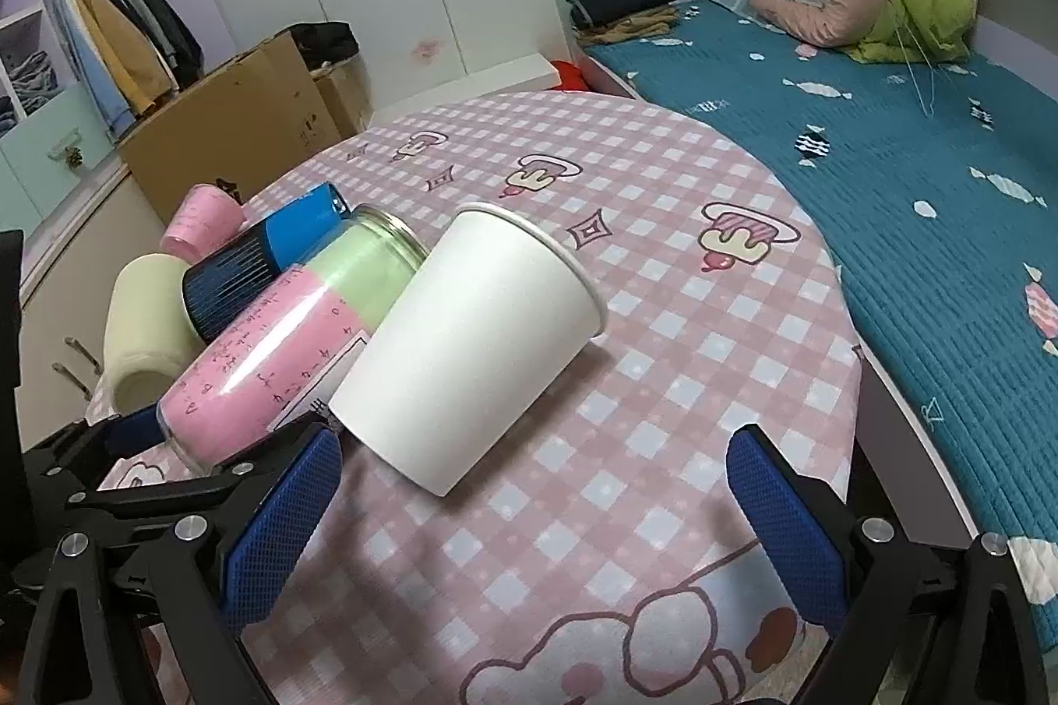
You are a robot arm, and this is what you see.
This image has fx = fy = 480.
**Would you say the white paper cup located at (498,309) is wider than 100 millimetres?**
no

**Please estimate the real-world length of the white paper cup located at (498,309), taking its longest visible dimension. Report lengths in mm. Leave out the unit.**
90

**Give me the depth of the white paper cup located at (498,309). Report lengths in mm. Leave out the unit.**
155

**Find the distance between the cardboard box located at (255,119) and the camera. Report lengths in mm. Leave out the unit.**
872

